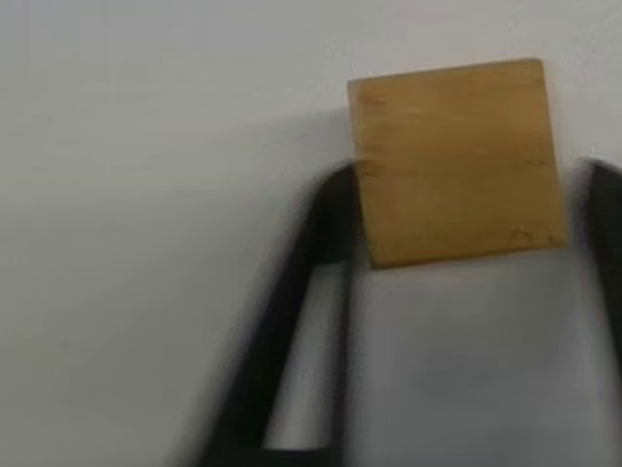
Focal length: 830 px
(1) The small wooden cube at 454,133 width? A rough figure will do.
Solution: 3 centimetres
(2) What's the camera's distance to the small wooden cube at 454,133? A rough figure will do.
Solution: 12 centimetres
